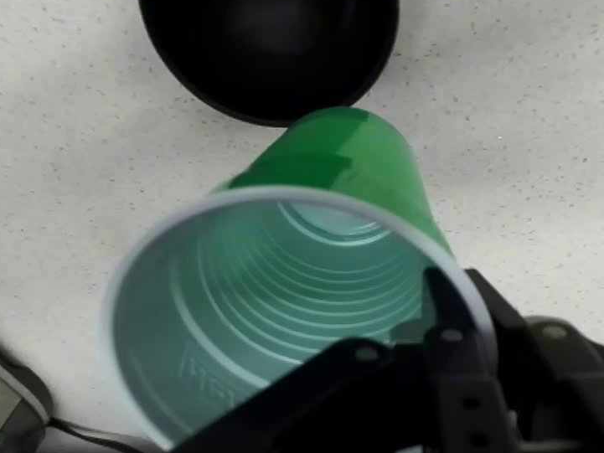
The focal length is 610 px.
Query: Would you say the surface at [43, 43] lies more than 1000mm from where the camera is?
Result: No.
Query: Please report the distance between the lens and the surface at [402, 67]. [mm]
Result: 361mm.
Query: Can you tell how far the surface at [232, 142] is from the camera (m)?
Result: 0.414m.
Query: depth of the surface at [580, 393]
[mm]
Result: 93mm.
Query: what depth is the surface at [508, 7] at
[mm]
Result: 328mm.
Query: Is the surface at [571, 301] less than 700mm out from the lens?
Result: Yes.
